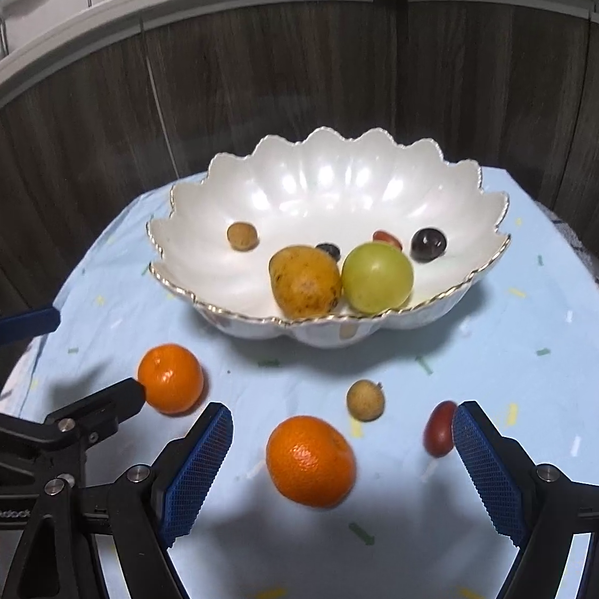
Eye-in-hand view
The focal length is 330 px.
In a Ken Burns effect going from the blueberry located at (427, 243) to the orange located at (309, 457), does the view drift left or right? Left.
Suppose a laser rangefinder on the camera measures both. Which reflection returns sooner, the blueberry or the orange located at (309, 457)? The orange.
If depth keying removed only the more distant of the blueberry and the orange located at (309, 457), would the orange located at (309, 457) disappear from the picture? No.
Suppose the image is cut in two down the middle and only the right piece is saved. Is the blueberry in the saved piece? Yes.
